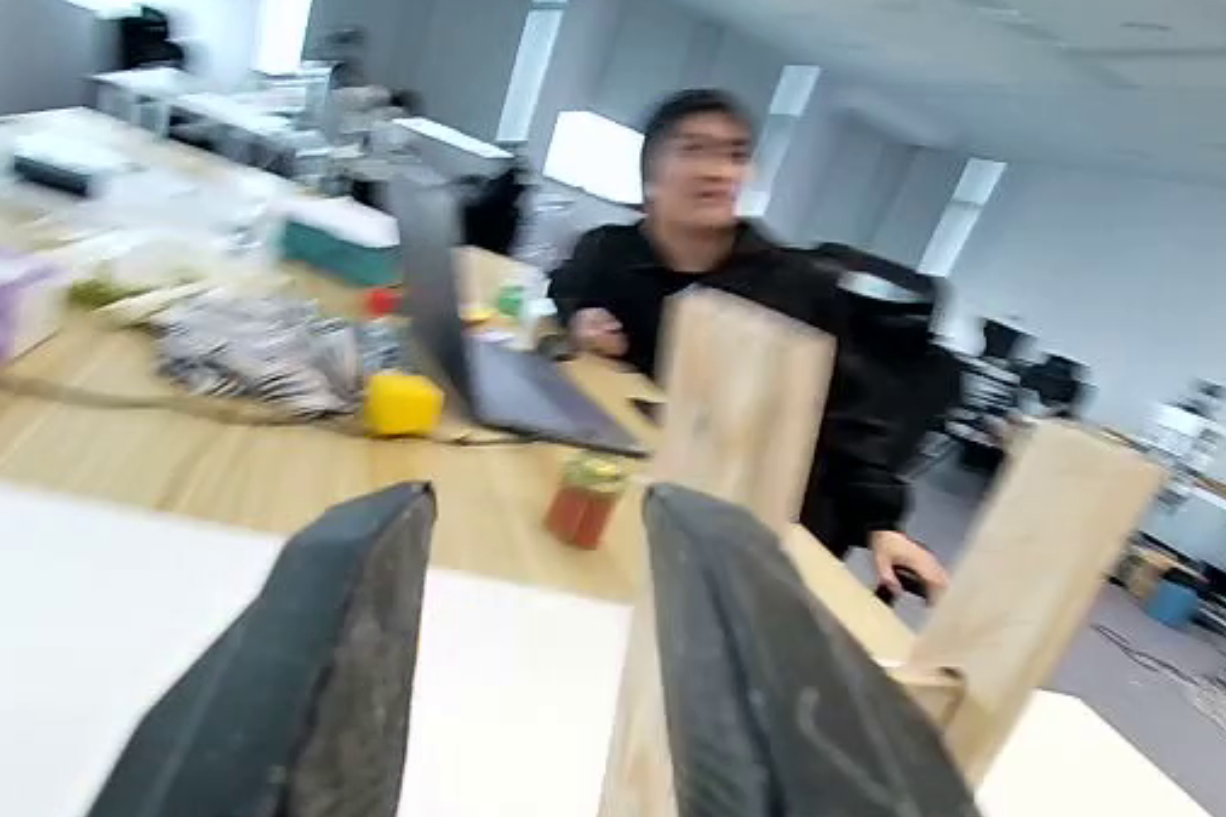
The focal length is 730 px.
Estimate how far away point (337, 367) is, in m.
0.680
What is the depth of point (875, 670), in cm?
6.6
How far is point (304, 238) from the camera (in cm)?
109.7
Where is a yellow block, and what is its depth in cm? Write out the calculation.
Pixel: (405, 401)
Edges: (367, 403), (442, 403)
Size in the image = 442 - 367 = 75 px
Actual size ≈ 6.9 cm
Depth = focal length · actual size / size in the image = 730 · 6.9 / 75 = 67.2 cm
